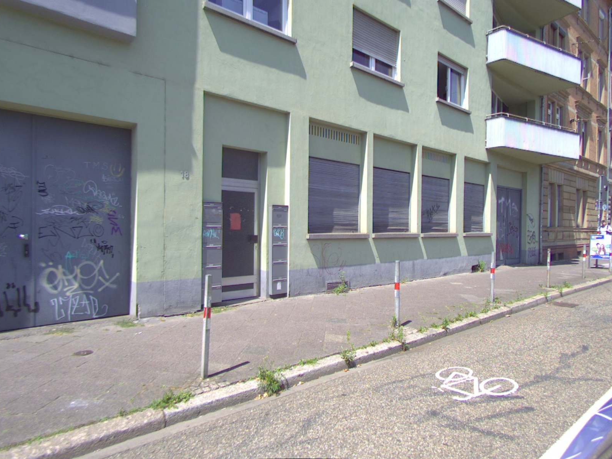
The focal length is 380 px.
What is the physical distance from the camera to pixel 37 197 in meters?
5.03

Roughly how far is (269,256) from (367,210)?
2.84 metres

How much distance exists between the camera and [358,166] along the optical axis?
29.4 ft

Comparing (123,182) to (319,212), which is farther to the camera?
(319,212)

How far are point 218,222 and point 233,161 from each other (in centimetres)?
124

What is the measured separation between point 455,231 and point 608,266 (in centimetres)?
794

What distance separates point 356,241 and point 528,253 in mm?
9864

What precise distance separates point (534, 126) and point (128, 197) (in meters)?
13.0

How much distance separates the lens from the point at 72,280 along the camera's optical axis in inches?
210

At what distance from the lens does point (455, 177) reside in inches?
453

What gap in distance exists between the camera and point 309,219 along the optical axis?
8.03 m

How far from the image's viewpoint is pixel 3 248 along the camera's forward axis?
4.83 meters

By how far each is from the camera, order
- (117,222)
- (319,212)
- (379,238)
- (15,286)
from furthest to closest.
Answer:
1. (379,238)
2. (319,212)
3. (117,222)
4. (15,286)

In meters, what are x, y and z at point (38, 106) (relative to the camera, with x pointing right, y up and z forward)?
(-3.45, 1.53, 4.84)

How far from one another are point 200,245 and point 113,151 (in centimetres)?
188

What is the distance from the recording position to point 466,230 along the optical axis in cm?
1212

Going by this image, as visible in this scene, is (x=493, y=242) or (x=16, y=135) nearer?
(x=16, y=135)

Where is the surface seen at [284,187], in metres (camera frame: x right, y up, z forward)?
(-0.43, 0.80, 7.49)

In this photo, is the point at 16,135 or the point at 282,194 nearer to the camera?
the point at 16,135

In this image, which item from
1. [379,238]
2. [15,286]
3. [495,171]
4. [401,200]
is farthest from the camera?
[495,171]

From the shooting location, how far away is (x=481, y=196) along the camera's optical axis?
12.9m

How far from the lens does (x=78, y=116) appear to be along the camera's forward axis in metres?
5.29

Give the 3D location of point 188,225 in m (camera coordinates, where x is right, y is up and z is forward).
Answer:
(-1.89, 0.06, 6.11)
